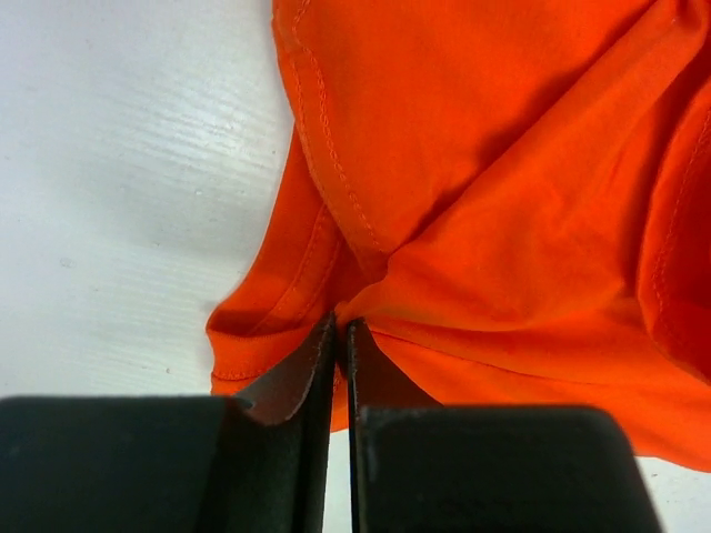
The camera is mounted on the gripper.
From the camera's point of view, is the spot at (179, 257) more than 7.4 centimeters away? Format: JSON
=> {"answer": true}
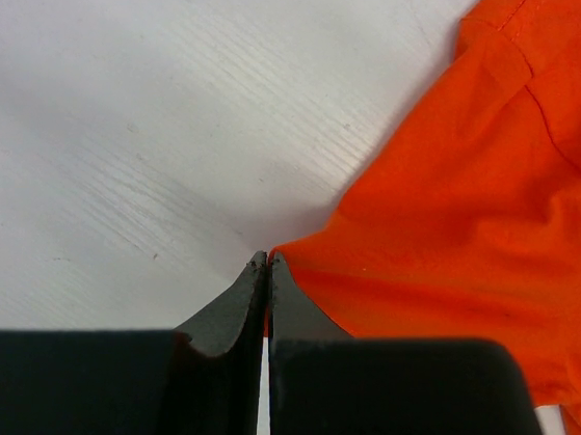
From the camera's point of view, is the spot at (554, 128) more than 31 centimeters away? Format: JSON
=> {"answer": false}
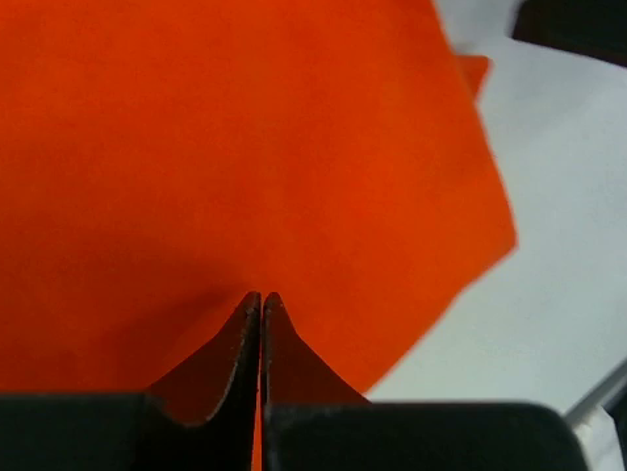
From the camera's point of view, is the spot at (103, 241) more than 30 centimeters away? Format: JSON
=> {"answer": false}
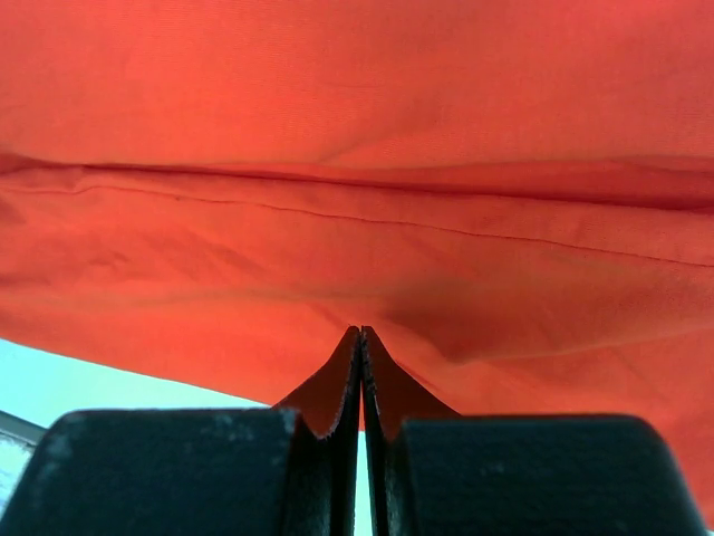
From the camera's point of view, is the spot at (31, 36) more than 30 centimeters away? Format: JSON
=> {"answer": false}
